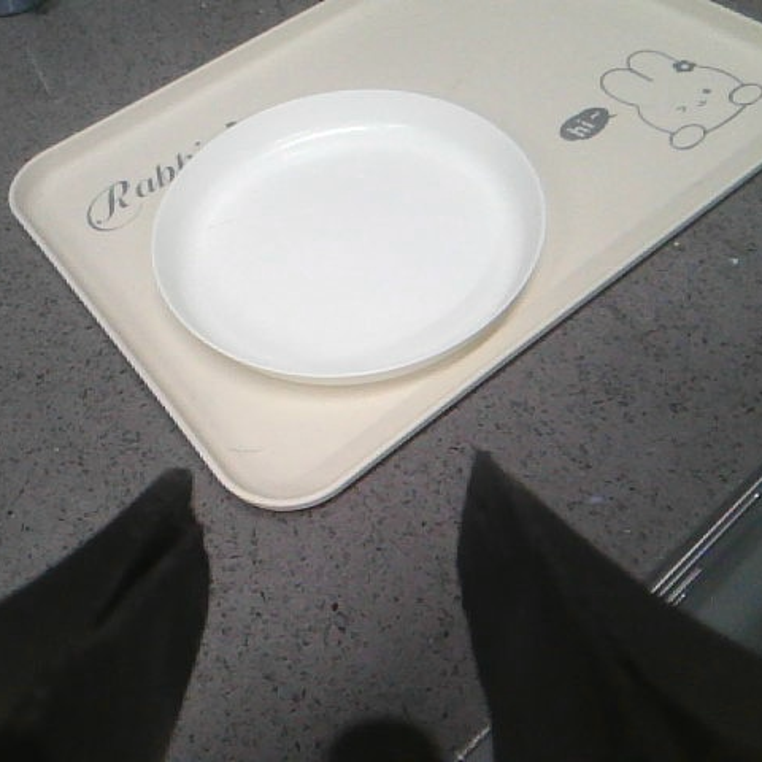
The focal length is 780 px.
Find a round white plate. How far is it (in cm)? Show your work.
Pixel: (350, 230)
Edge pixels: (153, 236), (542, 236)
Size in the image = 542 − 153 = 389 px
True size ≈ 18.0 cm
Depth = focal length × true size / size in the image = 780 × 18.0 / 389 = 36.1 cm
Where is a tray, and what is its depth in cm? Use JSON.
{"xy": [597, 83], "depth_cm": 42.4}
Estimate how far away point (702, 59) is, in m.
0.424
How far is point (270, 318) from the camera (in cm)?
35.3
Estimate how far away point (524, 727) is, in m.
0.094
